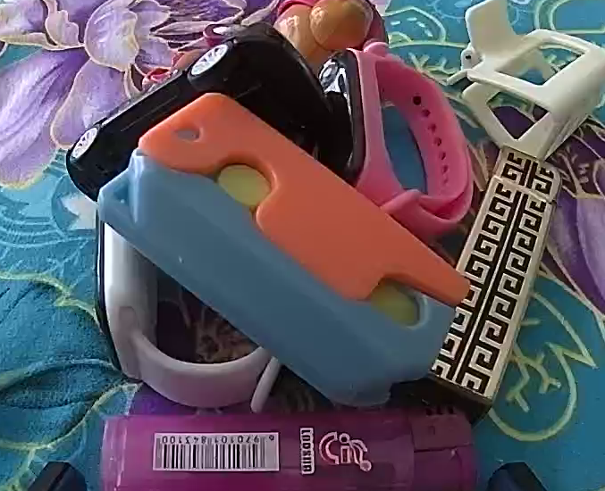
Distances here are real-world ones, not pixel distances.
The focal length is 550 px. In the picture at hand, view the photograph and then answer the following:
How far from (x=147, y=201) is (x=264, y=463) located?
0.056m

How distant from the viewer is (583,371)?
125 mm

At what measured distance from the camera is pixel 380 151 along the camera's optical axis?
0.403 ft

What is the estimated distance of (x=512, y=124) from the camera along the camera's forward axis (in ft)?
0.575

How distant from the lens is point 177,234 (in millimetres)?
94

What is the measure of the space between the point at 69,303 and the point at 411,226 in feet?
0.298

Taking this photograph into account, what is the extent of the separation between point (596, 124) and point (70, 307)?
0.190 meters

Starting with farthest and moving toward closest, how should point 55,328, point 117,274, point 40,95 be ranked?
point 40,95
point 55,328
point 117,274

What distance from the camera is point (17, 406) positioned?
12.0 centimetres

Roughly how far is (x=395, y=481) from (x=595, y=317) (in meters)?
0.076

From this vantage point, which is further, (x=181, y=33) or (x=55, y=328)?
(x=181, y=33)

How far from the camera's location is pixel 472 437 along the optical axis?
0.107 meters

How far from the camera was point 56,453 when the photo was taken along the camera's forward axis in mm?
113

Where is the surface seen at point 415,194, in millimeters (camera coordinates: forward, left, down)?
(123, -26, -12)

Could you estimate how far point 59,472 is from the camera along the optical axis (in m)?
0.096

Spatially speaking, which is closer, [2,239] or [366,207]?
[366,207]

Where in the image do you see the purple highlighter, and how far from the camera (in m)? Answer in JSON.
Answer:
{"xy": [285, 452], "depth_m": 0.105}

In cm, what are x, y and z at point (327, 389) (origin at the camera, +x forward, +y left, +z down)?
(9.5, -0.5, 2.6)
